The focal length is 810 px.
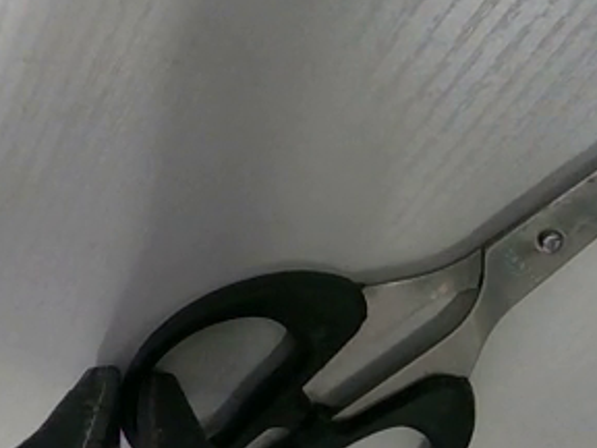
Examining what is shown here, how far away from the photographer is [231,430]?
146mm

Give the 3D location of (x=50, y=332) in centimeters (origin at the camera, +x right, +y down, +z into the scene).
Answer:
(-4.4, 1.9, 13.9)

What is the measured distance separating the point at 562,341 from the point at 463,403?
19 mm

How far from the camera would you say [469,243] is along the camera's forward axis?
0.426 feet

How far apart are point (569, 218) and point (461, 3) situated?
0.120ft

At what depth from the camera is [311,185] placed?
0.12 metres

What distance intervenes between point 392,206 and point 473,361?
1.29 inches

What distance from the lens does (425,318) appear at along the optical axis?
0.14 metres

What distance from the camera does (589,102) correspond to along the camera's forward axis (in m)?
0.12

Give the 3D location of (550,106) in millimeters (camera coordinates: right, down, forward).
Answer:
(34, -16, 119)

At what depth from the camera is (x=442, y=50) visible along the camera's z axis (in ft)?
0.38

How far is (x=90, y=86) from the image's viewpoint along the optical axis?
0.12 metres

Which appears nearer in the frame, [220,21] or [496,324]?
[220,21]

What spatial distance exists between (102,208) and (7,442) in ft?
0.19

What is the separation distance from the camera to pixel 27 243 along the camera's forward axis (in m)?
0.13

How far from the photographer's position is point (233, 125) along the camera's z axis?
0.394ft

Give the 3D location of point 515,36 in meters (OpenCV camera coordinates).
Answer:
(0.028, -0.024, 0.114)

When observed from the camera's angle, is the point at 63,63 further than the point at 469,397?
No

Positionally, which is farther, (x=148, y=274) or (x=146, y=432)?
(x=148, y=274)

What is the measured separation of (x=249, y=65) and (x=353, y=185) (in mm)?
24

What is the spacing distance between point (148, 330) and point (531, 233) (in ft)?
0.21
